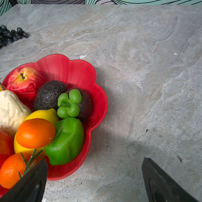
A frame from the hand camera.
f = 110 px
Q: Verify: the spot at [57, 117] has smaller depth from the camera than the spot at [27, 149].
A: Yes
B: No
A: B: No
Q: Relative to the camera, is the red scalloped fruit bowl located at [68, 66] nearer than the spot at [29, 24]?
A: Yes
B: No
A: A: Yes
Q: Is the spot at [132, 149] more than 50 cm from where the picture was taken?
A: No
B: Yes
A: A: No
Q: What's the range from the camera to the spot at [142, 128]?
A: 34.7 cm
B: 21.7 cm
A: B: 21.7 cm
